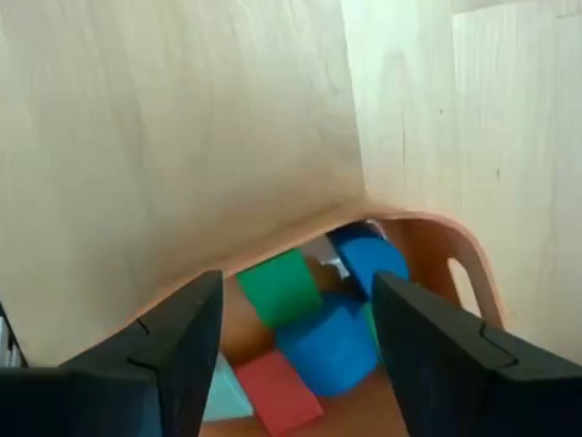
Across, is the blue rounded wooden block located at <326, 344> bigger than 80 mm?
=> nope
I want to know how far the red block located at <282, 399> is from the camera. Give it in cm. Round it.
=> 20 cm
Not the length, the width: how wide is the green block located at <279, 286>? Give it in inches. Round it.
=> 1 in
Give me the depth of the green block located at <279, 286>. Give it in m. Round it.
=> 0.18 m
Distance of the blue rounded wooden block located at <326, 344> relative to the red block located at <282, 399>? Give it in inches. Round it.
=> 2 in
